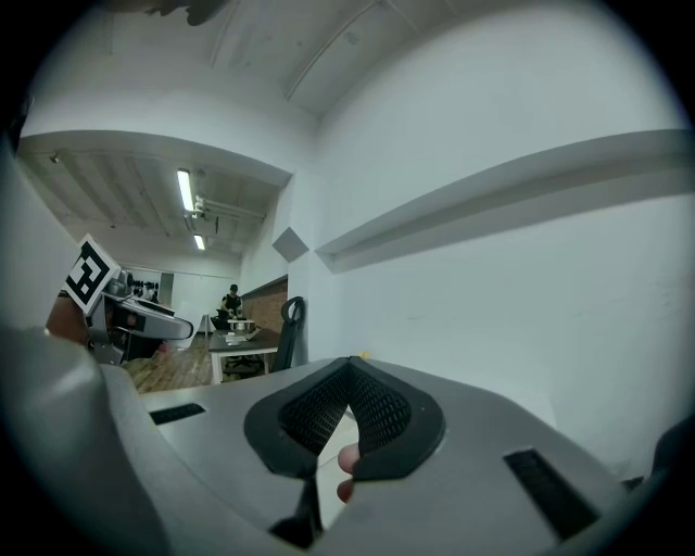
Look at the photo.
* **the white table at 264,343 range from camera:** 55.4 in
